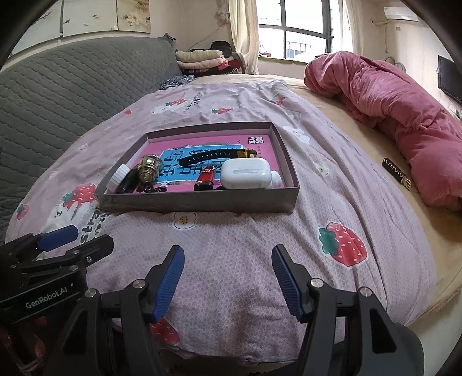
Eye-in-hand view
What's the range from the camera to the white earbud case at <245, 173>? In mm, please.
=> 192 millimetres.
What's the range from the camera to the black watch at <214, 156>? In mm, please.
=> 285 millimetres.
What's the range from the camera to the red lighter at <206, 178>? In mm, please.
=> 223 millimetres.
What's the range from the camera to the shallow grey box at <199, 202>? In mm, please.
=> 213 millimetres.
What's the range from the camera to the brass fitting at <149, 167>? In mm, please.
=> 252 millimetres.
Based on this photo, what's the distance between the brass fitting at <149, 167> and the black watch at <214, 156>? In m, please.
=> 0.109 metres.
